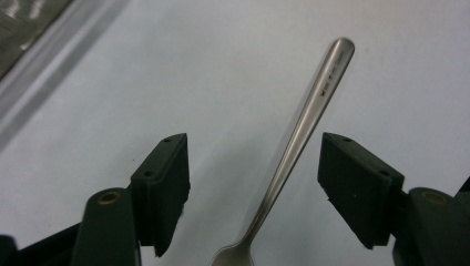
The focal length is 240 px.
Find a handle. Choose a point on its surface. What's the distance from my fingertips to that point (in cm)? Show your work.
Where the fingertips would meet: at (255, 149), depth ~ 11.4 cm
Handle: at (337, 60), depth ~ 13.9 cm
Ahead = object depth - fingertip depth = 13.9 - 11.4 = 2.5 cm
Right of the fingertips ~ 5.0 cm
Down from the fingertips ~ -5.0 cm
Straight-line distance = sqrt(ahead**2 + right**2 + down**2) = sqrt(2.5**2 + 5.0**2 + (-5.0)**2) = 7.5 cm
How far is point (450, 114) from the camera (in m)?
0.14
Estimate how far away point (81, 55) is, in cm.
14.0
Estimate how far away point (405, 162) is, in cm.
13.5
